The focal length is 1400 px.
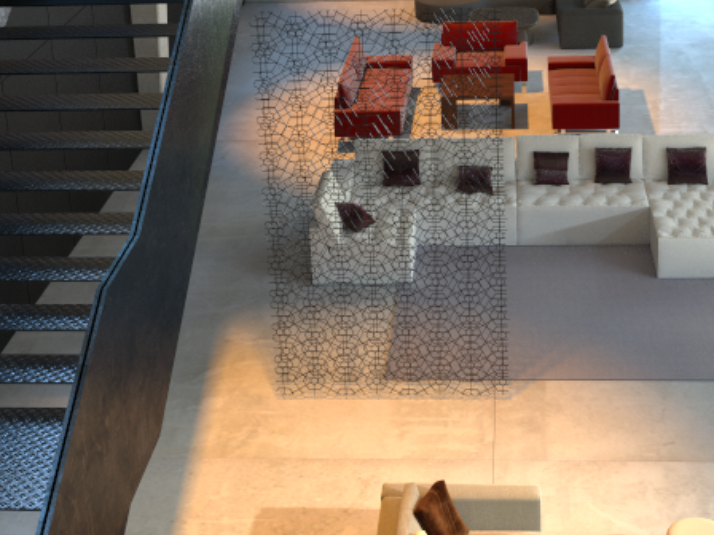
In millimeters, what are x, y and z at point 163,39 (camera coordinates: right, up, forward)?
(-2357, 2763, 16832)

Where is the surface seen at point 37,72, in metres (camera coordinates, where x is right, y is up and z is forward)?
(-2.19, 1.33, 9.54)

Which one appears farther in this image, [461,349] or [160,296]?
[461,349]

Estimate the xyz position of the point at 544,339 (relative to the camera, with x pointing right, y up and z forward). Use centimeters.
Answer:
(163, -61, 1242)

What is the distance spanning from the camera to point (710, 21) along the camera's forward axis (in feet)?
69.3

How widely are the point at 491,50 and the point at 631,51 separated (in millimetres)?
2382

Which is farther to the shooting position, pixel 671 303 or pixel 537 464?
pixel 671 303

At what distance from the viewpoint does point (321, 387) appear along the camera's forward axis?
11.7 metres

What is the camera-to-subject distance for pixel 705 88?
18.3m

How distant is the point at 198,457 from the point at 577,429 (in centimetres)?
292

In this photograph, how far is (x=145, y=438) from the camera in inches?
300

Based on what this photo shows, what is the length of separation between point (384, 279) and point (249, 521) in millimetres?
3738

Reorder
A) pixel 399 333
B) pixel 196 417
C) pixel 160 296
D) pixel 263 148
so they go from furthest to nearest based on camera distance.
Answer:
pixel 263 148
pixel 399 333
pixel 196 417
pixel 160 296

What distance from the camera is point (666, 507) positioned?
10201mm

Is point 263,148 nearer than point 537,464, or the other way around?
point 537,464

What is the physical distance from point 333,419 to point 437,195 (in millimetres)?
3606

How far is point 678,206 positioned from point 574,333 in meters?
2.19

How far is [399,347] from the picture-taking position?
1243 cm

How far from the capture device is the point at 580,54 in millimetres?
19887

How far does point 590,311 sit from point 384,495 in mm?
4038

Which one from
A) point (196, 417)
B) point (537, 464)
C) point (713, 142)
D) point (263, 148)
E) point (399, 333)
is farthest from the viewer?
point (263, 148)

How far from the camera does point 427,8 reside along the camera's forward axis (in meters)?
21.7

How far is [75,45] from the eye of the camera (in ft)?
47.7
